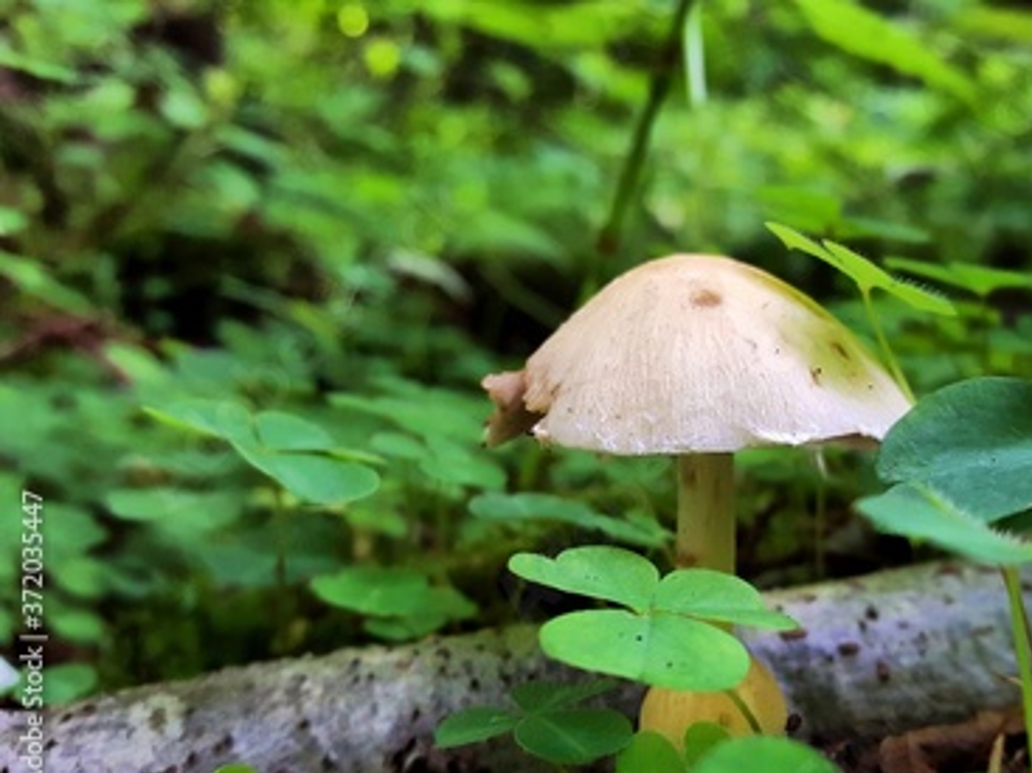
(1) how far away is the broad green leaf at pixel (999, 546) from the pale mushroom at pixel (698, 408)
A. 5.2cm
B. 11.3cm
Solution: A. 5.2cm
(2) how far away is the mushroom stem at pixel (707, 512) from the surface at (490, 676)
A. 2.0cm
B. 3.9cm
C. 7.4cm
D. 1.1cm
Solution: B. 3.9cm
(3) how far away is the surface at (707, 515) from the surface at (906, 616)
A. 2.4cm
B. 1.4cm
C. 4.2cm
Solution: C. 4.2cm
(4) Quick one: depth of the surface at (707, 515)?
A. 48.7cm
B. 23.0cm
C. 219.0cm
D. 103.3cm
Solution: B. 23.0cm
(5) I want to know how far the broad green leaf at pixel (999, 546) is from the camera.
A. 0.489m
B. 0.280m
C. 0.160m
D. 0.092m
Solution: C. 0.160m
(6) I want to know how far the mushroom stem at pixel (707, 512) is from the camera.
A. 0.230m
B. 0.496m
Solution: A. 0.230m
